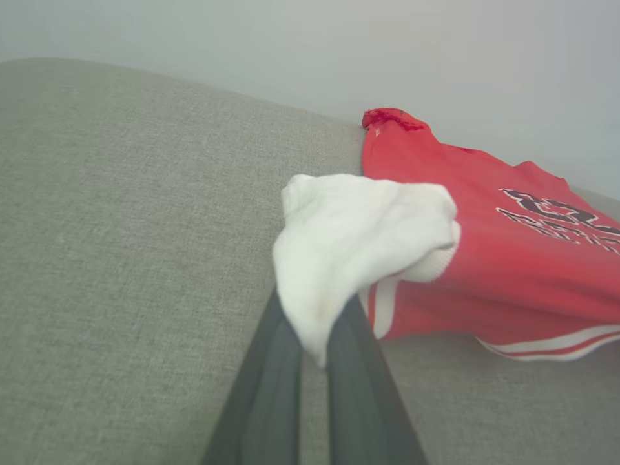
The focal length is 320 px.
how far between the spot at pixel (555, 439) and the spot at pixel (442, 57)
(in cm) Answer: About 50.7 cm
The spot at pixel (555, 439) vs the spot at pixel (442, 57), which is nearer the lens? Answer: The spot at pixel (555, 439)
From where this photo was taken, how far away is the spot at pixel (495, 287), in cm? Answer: About 11.2 cm
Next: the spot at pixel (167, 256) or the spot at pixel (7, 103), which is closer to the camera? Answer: The spot at pixel (167, 256)
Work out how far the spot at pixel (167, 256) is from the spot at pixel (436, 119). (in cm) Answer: About 52.5 cm
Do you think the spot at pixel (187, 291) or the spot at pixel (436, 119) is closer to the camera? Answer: The spot at pixel (187, 291)
